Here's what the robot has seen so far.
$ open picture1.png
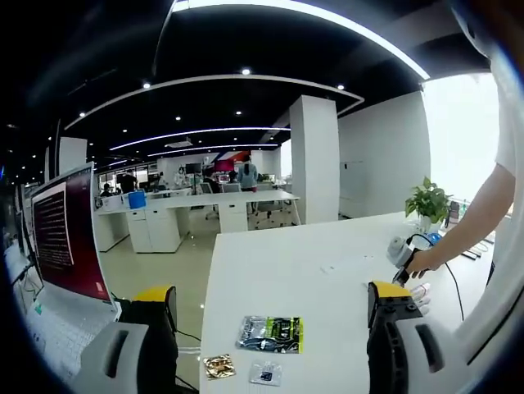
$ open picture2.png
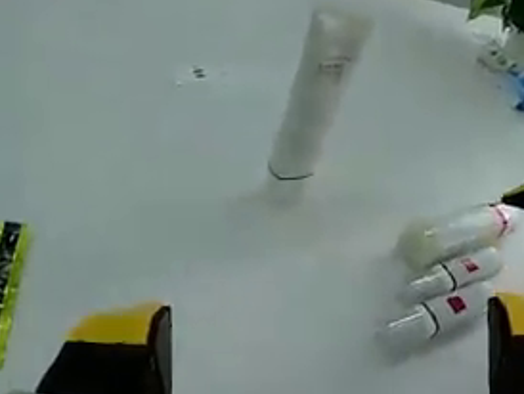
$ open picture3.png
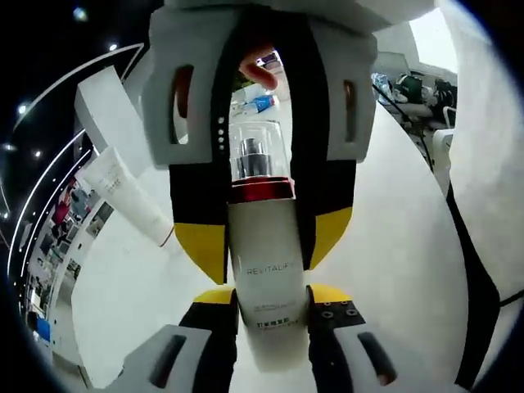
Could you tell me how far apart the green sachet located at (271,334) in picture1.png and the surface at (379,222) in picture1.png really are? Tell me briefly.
1.17 metres or so.
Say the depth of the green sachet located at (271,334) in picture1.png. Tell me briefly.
0.35 metres.
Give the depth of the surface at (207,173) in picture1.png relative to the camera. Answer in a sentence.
It's roughly 4.50 metres from the lens.
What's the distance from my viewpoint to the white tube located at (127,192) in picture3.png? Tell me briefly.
0.16 metres from the camera.
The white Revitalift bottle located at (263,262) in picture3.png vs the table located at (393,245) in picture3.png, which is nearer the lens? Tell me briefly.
The white Revitalift bottle.
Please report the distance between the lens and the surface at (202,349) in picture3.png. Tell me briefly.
Close to 0.04 metres.
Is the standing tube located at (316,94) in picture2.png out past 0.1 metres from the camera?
Yes.
